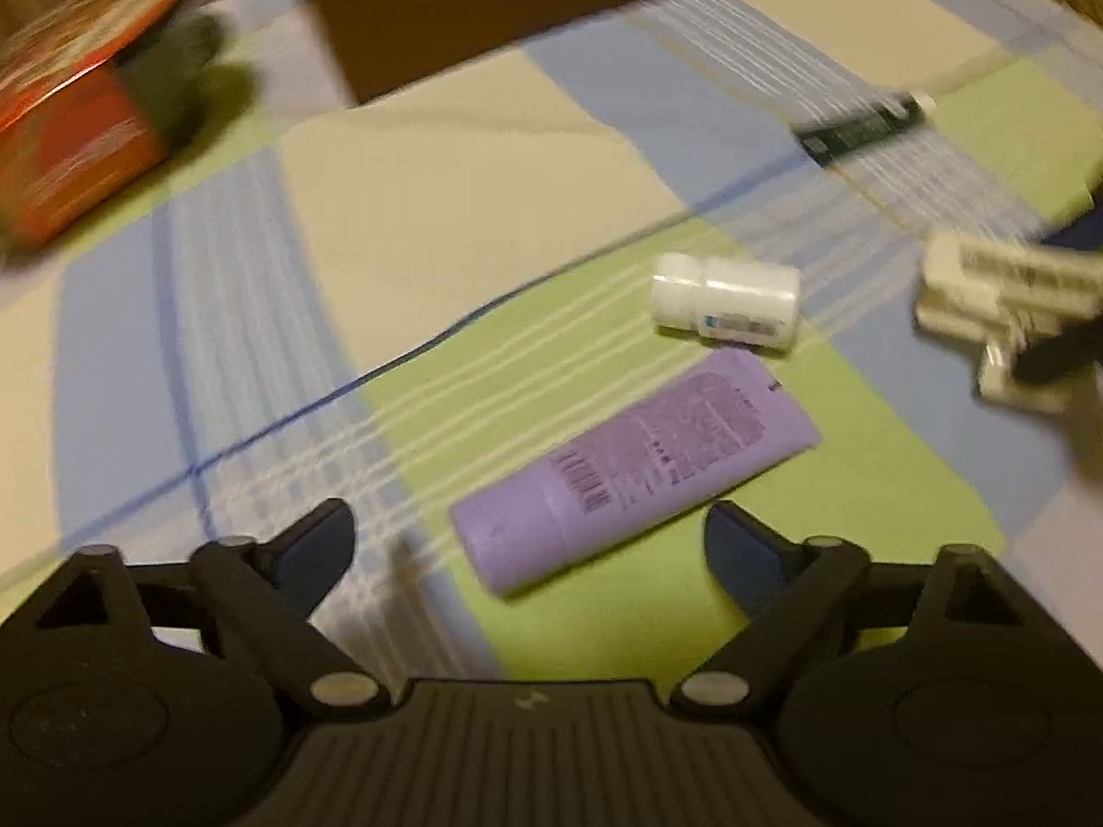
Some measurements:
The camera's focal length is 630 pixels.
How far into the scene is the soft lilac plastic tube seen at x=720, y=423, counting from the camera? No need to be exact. 18 centimetres
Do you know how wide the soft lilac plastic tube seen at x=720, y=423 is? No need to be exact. 3 centimetres
